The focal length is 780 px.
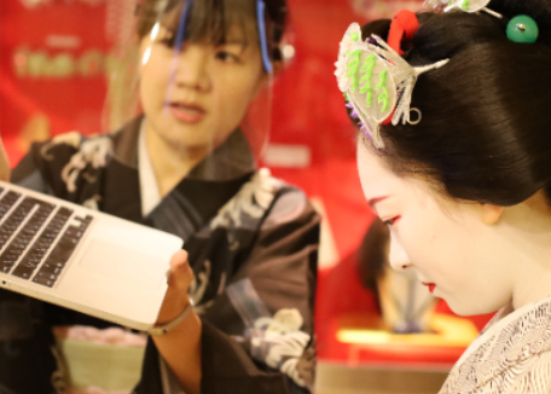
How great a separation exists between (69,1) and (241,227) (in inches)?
41.3

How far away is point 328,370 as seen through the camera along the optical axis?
6.75 ft

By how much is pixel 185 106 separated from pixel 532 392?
2.34ft

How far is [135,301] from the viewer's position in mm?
988

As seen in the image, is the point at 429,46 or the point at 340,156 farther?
the point at 340,156

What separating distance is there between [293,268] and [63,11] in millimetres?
1145

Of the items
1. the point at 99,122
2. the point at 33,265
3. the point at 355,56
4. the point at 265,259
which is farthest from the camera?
the point at 99,122

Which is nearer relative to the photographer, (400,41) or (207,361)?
(400,41)

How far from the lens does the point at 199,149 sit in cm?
130

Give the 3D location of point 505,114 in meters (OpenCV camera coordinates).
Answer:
(0.22, -0.08, 0.74)

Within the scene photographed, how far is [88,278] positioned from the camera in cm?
101

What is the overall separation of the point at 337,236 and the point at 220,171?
83cm

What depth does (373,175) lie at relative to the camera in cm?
86

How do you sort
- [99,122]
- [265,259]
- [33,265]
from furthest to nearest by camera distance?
[99,122] → [265,259] → [33,265]

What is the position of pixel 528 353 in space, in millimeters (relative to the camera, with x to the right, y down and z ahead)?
(242, 149, 766)

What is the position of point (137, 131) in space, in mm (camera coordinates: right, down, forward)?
(-239, -114, 1341)

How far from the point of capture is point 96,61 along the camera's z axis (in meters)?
2.05

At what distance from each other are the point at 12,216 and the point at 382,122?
58 cm

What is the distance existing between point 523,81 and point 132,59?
78 centimetres

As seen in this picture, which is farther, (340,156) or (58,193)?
(340,156)

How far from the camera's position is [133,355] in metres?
1.30

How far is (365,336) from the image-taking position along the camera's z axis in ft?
6.91

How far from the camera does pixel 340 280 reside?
2102 mm
